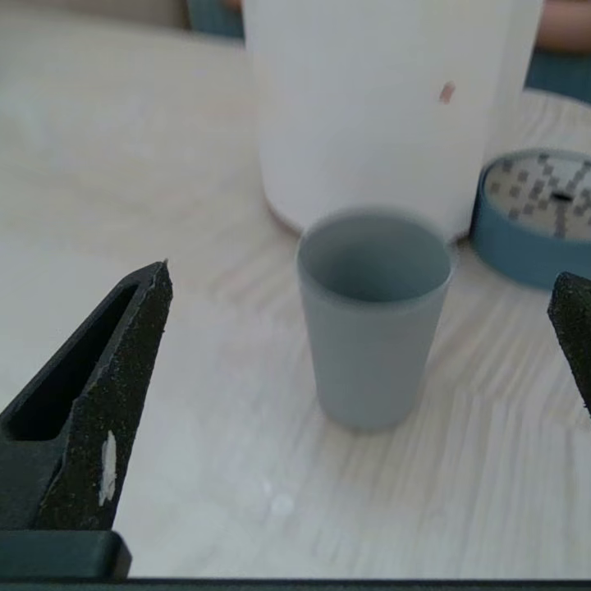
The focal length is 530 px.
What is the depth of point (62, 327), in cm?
40.2
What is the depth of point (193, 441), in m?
0.33
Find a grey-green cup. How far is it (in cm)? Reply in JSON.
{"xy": [372, 315], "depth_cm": 24.7}
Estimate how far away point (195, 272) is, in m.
0.44
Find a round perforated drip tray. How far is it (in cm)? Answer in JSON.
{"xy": [558, 215], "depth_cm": 40.0}
